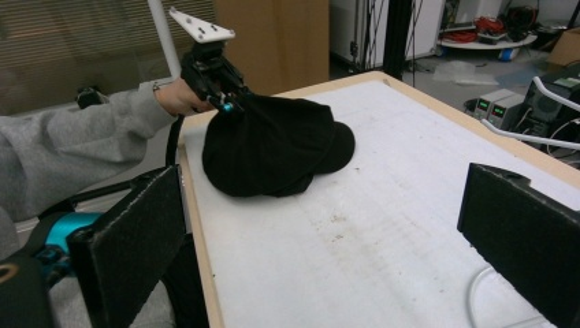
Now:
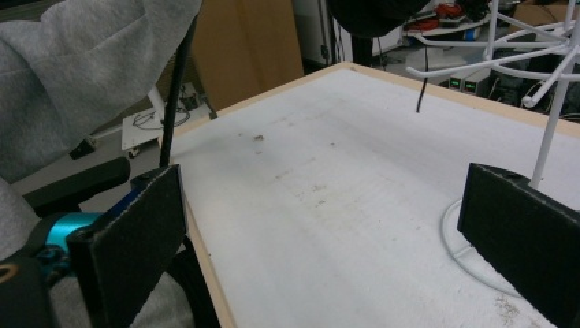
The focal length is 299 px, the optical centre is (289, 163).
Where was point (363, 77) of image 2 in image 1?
[396, 94]
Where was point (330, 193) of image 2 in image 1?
[349, 227]
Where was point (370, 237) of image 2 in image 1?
[387, 290]
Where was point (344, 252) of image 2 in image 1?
[357, 303]
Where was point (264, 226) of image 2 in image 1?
[275, 253]
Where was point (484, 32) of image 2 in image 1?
[523, 54]
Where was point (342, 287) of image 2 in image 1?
out of view
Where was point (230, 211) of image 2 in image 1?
[240, 227]
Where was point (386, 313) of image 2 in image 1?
out of view
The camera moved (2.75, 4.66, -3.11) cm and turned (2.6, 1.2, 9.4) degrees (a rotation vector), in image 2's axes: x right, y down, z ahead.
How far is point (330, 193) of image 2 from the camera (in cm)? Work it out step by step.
Same point in image 1: (349, 227)
Lens distortion: small
Corrected for the turn = (349, 227) rotated by (-2.6, -1.2, -9.4) degrees = (354, 231)
Disparity in y = 231 - 193 = 38 px
Pixels from centre = 231 - 163 = 68 px
Depth = (focal length * move down - pixels from centre * move ahead) / disparity = (299 * 4.66 - 68 * (-3.11)) / 38 = (1393.34 - (-211.48)) / 38 = 1604.82 / 38 = 42.2 cm
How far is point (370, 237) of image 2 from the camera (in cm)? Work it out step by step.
Same point in image 1: (387, 290)
Lens distortion: small
Corrected for the turn = (387, 290) rotated by (-2.6, -1.2, -9.4) degrees = (403, 288)
Disparity in y = 288 - 237 = 51 px
Pixels from centre = 288 - 163 = 125 px
Depth = (focal length * move down - pixels from centre * move ahead) / disparity = (299 * 4.66 - 125 * (-3.11)) / 51 = (1393.34 - (-388.75)) / 51 = 1782.09 / 51 = 34.9 cm
